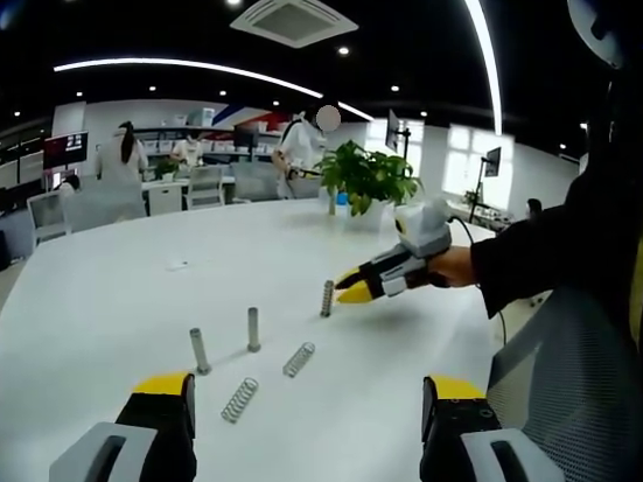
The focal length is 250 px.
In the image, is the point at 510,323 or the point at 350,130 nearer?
the point at 510,323

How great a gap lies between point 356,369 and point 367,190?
687mm

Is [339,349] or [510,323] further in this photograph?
[510,323]

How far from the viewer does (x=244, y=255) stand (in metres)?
0.572

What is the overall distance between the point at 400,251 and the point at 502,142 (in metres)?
5.776

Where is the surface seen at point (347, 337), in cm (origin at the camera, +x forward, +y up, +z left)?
(31.9, -13.2, -3.6)

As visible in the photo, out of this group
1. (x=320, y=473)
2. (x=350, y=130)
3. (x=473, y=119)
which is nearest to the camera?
(x=320, y=473)

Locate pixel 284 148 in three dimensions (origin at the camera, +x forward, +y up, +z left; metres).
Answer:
(1.622, 0.645, 0.254)

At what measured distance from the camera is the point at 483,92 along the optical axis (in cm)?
314.1

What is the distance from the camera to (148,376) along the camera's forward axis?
0.193 m

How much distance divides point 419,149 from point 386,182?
18.144 ft

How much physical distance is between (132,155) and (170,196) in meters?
0.805

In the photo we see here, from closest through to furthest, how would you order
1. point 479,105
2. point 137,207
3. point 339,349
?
point 339,349 → point 137,207 → point 479,105

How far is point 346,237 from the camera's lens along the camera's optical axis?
0.817 m

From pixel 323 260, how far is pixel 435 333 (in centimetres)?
31.9

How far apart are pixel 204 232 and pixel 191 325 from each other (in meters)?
0.481

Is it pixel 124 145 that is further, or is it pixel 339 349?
pixel 124 145

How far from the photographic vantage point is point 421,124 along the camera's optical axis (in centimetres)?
531.7

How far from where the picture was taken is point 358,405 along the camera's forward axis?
20.9 centimetres

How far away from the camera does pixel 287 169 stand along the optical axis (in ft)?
5.157

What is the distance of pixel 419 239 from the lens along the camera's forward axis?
308mm

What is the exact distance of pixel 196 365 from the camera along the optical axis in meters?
0.229

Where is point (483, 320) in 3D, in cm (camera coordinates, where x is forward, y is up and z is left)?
(38.3, -14.4, -31.5)
